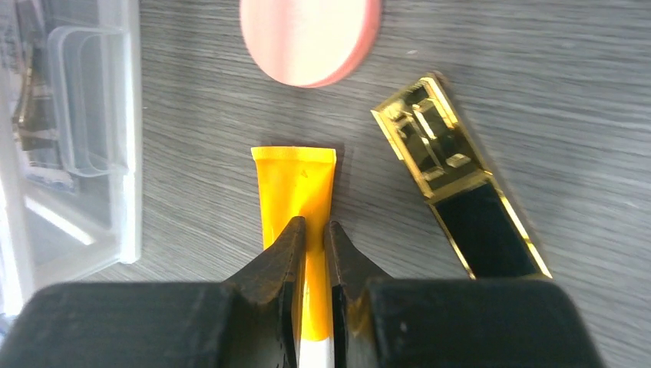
**Question:** Please report the distance between the lens and the point at [358, 175]. [cm] Return JSON.
**Answer:** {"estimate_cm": 14.6}

**Question:** How much further from the camera does the point at [234, 90] appear to be than the point at [407, 130]? [cm] Return JSON.
**Answer:** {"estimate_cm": 5.6}

**Question:** How much more distant than the point at [424, 90] is the point at [413, 83]? [cm] Return JSON.
**Answer:** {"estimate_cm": 2.1}

